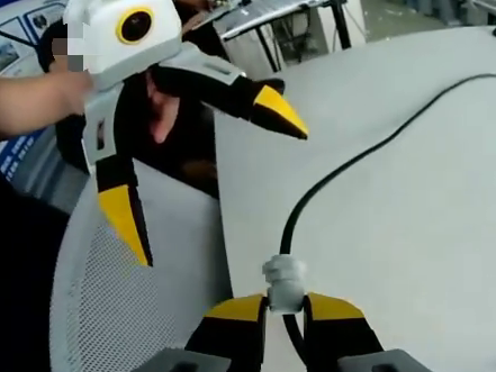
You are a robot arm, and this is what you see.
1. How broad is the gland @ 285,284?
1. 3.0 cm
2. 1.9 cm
2.
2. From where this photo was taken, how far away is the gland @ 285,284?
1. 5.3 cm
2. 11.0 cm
2.
